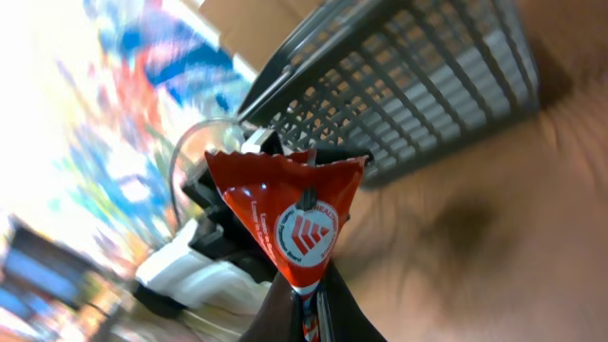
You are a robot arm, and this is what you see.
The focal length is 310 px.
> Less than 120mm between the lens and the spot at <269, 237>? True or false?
true
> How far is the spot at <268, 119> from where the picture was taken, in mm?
477mm
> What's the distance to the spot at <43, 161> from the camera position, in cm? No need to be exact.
123cm
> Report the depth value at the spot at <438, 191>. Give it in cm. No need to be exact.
46cm
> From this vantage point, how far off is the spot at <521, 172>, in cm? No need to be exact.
38cm
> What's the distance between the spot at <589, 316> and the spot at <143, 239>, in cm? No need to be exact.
160cm
